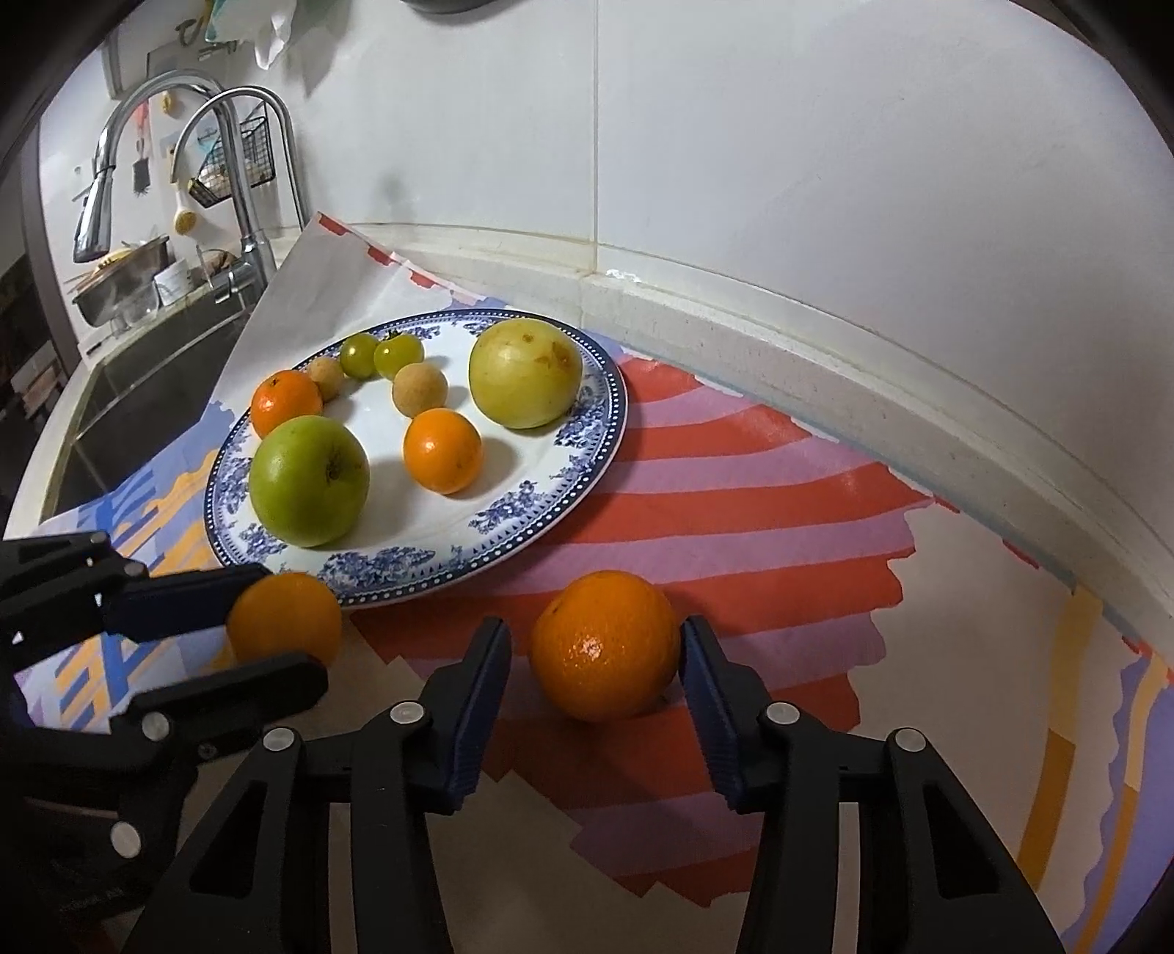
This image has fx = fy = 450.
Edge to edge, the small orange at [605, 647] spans 3 cm.
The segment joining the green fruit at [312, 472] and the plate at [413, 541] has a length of 4 cm.
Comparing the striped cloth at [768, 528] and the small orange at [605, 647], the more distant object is the striped cloth.
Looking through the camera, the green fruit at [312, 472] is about 13 cm away.
